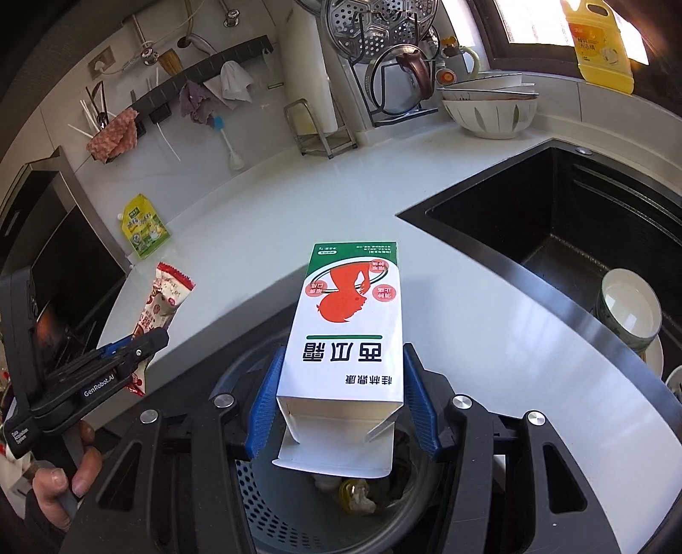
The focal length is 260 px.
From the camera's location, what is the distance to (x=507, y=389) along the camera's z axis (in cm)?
11.8

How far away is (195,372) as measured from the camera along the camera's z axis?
0.930ft

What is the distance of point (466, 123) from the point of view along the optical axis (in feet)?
1.25

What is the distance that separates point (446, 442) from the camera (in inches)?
2.45

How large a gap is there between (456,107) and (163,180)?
0.77 meters

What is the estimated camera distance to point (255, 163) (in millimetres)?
697

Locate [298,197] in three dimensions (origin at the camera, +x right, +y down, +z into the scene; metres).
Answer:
(-0.076, -0.162, 0.434)

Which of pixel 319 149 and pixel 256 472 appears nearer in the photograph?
pixel 256 472

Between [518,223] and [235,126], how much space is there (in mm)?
746

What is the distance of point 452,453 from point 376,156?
1.719ft

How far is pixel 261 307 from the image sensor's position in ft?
0.91

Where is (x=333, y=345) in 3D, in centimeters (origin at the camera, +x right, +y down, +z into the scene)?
(-0.4, 2.3, 10.9)

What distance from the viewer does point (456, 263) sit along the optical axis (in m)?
0.20

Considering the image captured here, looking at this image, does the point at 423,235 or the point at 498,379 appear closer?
the point at 498,379

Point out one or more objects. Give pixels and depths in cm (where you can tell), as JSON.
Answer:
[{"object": "yellow detergent bottle", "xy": [601, 43]}, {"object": "black sink", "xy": [555, 231], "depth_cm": 40.4}]

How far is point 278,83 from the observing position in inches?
22.03

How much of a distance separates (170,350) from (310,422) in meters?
0.24
